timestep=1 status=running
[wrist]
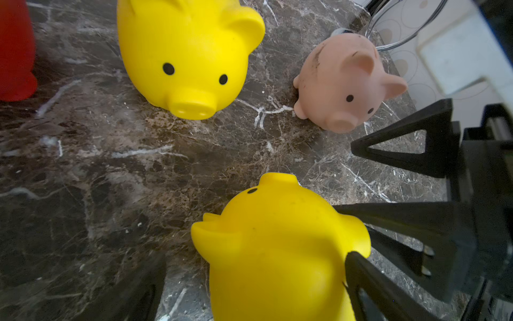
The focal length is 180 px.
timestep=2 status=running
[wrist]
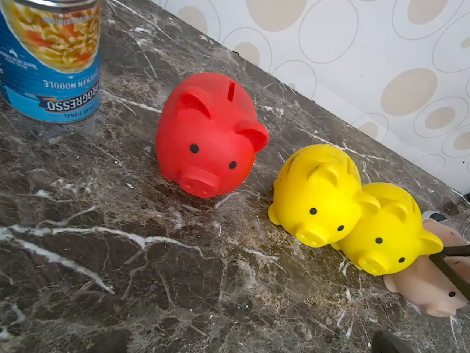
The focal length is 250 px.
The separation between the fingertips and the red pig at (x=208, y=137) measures 6.2 in.
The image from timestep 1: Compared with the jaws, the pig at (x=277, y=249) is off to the right.
